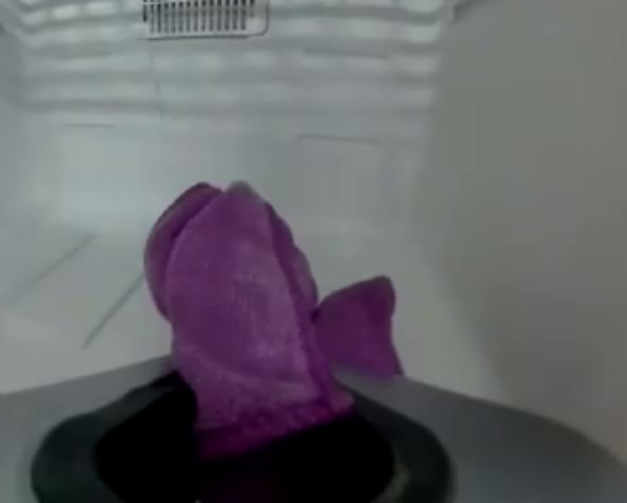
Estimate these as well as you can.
**What's the distance to the purple cloth at 241,301 from the camera position?**
0.070 m

**What's the distance to pixel 264,49 from the camera position?**
0.188 m

**What's the distance to pixel 106,45 from the camera position?**
0.176 m

**What's the distance to pixel 28,72 from the camera position?**
0.174 m

**What's the distance to pixel 165,60 from the camera position?**
0.187 m

**What's the distance to pixel 197,85 from the camera position?**
0.197 m

